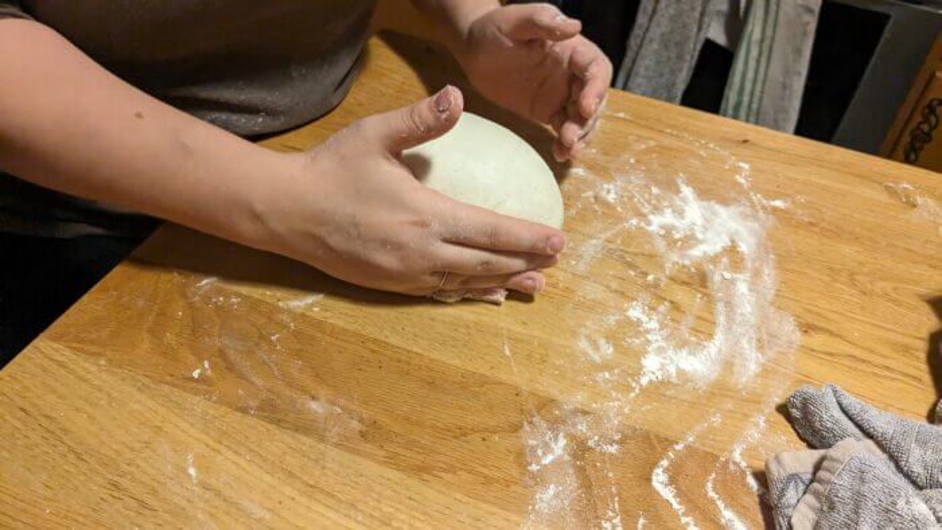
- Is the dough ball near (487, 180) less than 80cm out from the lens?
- yes
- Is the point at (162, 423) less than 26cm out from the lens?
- no
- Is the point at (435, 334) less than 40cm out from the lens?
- no
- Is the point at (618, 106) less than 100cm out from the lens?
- yes
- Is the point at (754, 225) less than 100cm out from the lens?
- yes
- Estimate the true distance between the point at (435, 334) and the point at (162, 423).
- Close to 168mm.
